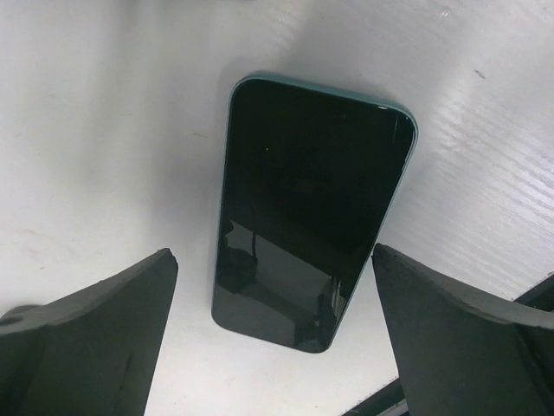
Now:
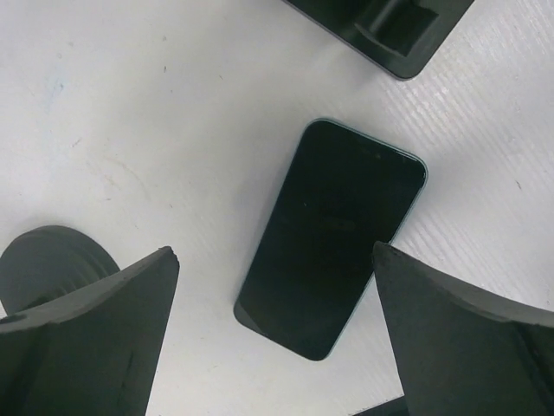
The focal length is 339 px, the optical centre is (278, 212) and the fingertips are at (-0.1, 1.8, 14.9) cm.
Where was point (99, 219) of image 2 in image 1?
[46, 289]
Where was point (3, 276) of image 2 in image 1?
out of view
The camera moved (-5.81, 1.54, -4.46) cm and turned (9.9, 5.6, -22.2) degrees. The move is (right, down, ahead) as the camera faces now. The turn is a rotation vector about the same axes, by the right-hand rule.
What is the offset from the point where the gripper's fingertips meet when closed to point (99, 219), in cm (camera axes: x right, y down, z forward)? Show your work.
Match in image 1: (46, 289)
Lens distortion: small
Corrected for the turn = (46, 289) rotated by (-9.9, -5.6, 22.2) degrees = (-40, 247)
Parallax in x = -40 - 99 = -139 px
Pixels from centre = -40 - 278 = -318 px
Depth = (focal length * move right - pixels from centre * move ahead) / parallax = (339 * (-5.81) - (-318) * (-4.46)) / (-139) = (-1969.59 - 1418.28) / (-139) = -3387.87 / (-139) = 24.4 cm
Right of the camera = (x - centre x) * depth / focal length = (99 - 278) * 24.4 / 339 = -12.9 cm
Down from the camera = (y - centre y) * depth / focal length = (219 - 212) * 24.4 / 339 = 0.5 cm
Offset = (right, down, depth) - fingertips = (-12.9, 0.5, 24.4) - (-0.1, 1.8, 14.9) = (-12.8, -1.3, 9.5) cm
Would closing now pinch that exact spot? no
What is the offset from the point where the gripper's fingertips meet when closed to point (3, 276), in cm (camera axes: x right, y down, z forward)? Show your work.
Match in image 1: out of view, so can't triangulate
Depth by eye: about 26.4 cm
Right of the camera: about -21.7 cm
Down from the camera: about 5.0 cm
Offset = (right, down, depth) - fingertips = (-21.7, 5.0, 26.4) - (-0.1, 1.8, 14.9) = (-21.6, 3.2, 11.5) cm
Would closing now pinch that exact spot? no
